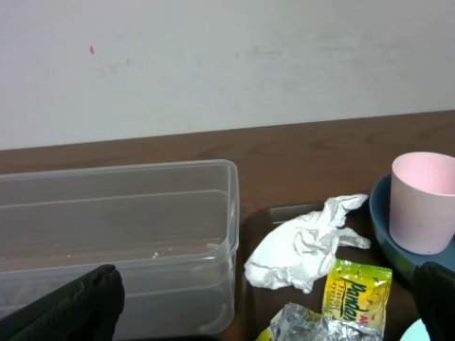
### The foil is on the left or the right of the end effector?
right

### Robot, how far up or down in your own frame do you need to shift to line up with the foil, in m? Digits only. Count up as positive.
-0.117

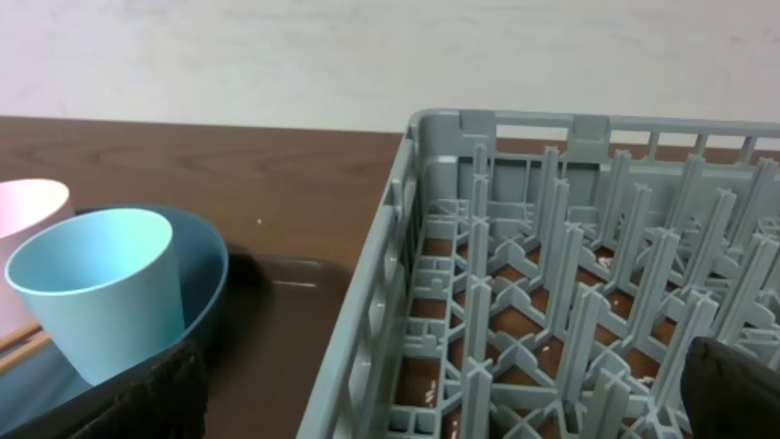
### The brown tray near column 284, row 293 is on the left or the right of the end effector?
left

